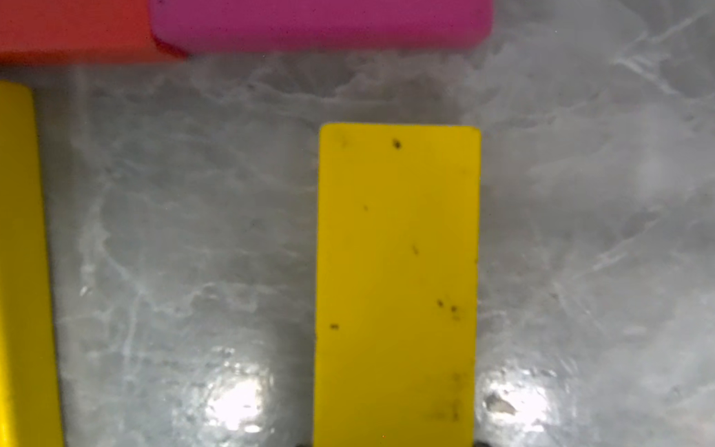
The vector from the yellow block located at (396, 290) to the spot at (666, 111) has a length of 6.9 centimetres.
The camera sees the yellow block located at (396, 290) at a depth of 8.0 centimetres.
The distance separating the spot at (293, 21) and the spot at (37, 302) is roughly 7.6 centimetres.
The z-distance from the camera to the spot at (666, 111) is 9.2 centimetres.
Between the spot at (463, 3) and the spot at (162, 257), the distance is 7.8 centimetres.
